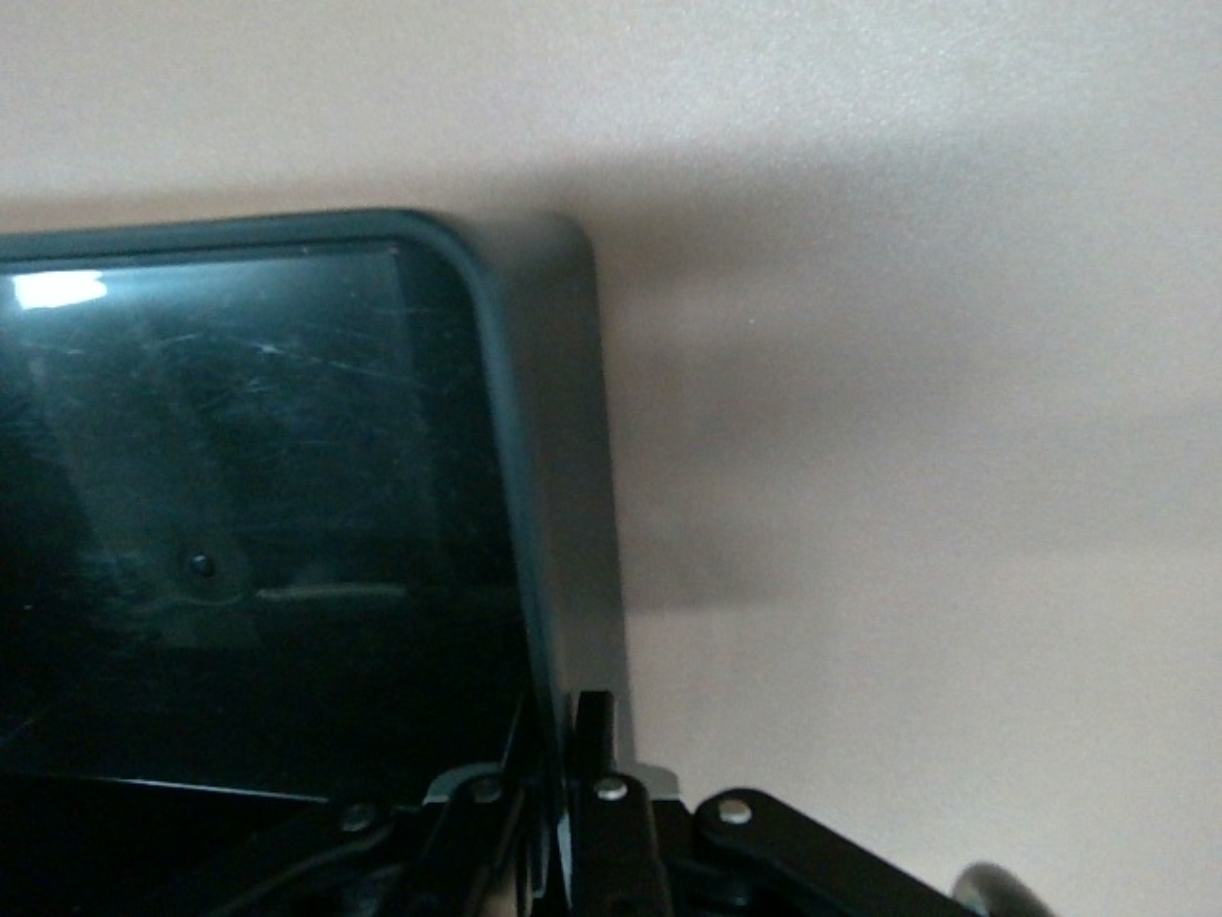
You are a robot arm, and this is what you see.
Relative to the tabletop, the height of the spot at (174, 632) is 27 mm.
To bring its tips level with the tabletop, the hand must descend 79 mm.
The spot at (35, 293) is 25 mm above the tabletop.
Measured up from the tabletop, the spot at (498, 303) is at 102 mm.
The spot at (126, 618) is 26 mm above the tabletop.
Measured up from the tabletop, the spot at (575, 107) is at 0 mm.
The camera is 206 mm above the tabletop.
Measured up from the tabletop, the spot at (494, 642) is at 19 mm.
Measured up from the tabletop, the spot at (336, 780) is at 30 mm.
